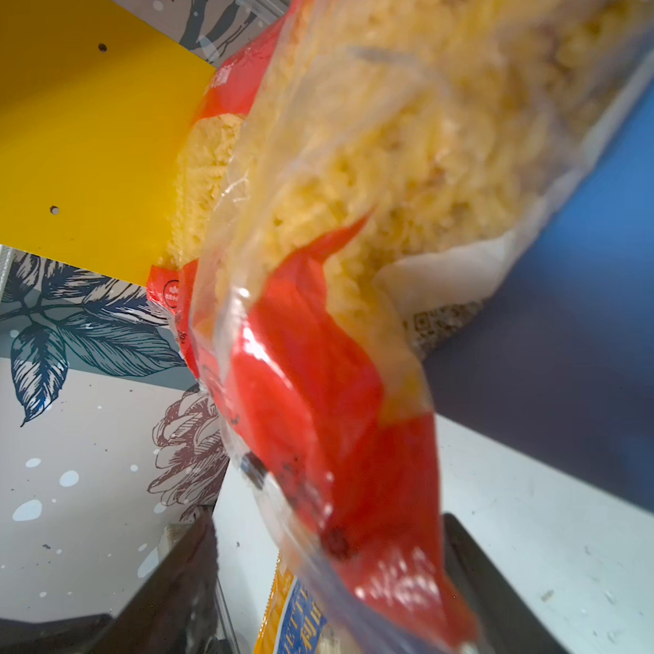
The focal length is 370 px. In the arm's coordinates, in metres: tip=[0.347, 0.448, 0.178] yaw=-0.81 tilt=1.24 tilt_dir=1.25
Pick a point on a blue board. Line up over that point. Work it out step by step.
Blue board: pixel (653, 359)
Going straight down, the gripper lands at: (597, 545)
Offset right in the picture ≈ 0.072 m
Offset up in the picture ≈ 0.025 m
Picture right, in the arm's axes = (cos(yaw), sin(yaw)) = (cos(-0.81), sin(-0.81)) = (0.689, -0.724)
Picture up, in the arm's axes = (-sin(yaw), cos(yaw)) = (0.724, 0.689)
Move = offset right * picture right + offset up * picture up = 0.072 * (0.689, -0.724) + 0.025 * (0.724, 0.689) = (0.068, -0.035) m
Target = tip + move = (0.347, 0.448) + (0.068, -0.035) = (0.415, 0.413) m
Distance to move = sqrt(0.068^2 + (-0.035)^2) = 0.076 m
Already lined up (within 0.02 m)? 0.076 >= 0.02, so no
